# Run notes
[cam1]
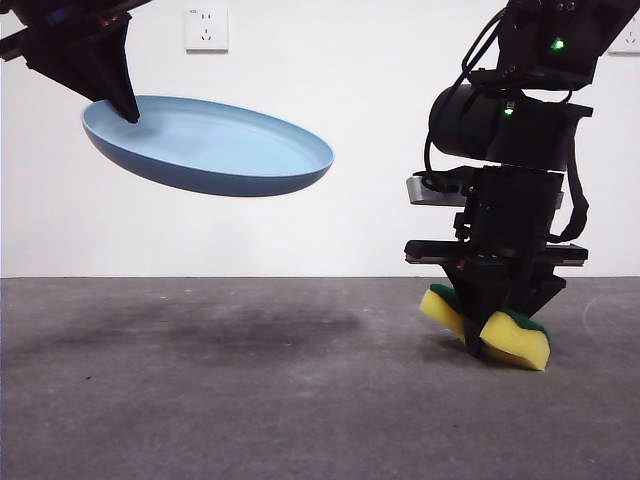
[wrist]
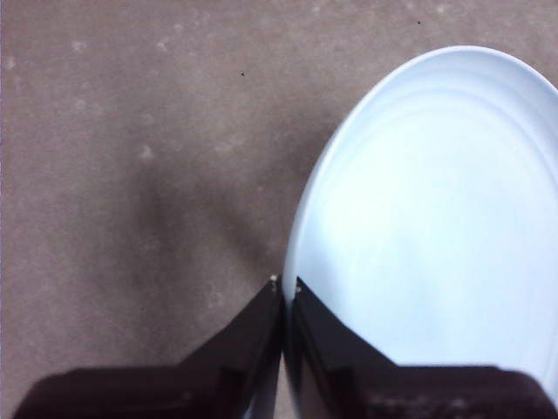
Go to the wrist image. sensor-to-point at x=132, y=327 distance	31.6 cm
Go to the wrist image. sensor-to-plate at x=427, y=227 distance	18.1 cm
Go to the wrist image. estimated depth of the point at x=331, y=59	44.4 cm
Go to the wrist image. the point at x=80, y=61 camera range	40.4 cm
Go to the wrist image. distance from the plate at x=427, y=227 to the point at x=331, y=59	31.6 cm
